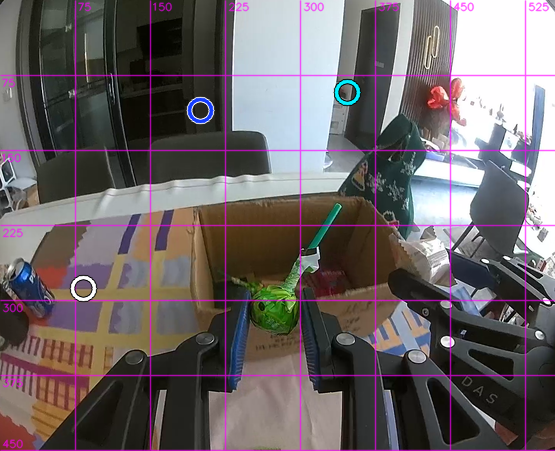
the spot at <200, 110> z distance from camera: 1.369 meters
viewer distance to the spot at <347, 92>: 3.075 meters
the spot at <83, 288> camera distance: 0.324 meters
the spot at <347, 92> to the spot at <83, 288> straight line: 3.747 meters
